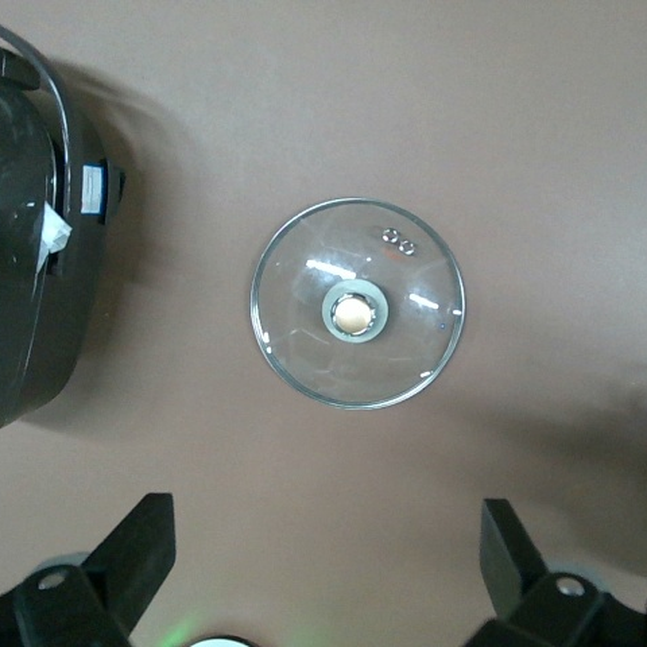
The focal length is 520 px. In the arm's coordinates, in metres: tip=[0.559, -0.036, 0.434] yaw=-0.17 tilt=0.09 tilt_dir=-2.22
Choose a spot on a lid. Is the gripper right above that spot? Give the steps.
Lid: at (359, 299)
Going straight down, the gripper lands at: (367, 325)
Error right in the image ~ -0.008 m
Error up in the image ~ 0.027 m
Image right, in the arm's axes = (cos(yaw), sin(yaw)) = (cos(-0.17), sin(-0.17)) = (0.986, -0.169)
Image up, in the arm's axes = (-sin(yaw), cos(yaw)) = (0.169, 0.986)
Move = error right * image right + error up * image up = -0.008 * (0.986, -0.169) + 0.027 * (0.169, 0.986) = (-0.003, 0.028) m
Target = tip + move = (0.559, -0.036) + (-0.003, 0.028) = (0.556, -0.008) m
Length of the move = sqrt((-0.003)**2 + 0.028**2) = 0.028 m
Lined up (within 0.02 m)? 0.028 >= 0.02, so no
